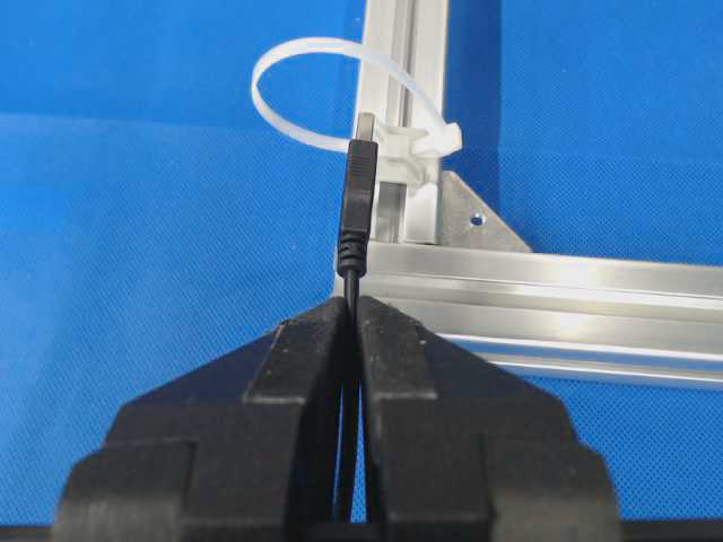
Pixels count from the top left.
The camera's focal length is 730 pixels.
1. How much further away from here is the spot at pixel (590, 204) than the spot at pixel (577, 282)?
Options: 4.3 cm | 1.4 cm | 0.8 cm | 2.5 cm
4.3 cm
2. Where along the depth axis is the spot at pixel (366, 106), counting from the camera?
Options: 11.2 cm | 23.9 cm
23.9 cm
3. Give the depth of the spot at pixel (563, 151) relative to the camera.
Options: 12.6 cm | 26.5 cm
26.5 cm
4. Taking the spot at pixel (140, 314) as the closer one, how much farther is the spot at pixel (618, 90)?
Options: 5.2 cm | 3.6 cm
3.6 cm
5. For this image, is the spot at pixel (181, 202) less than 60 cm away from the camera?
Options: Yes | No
Yes
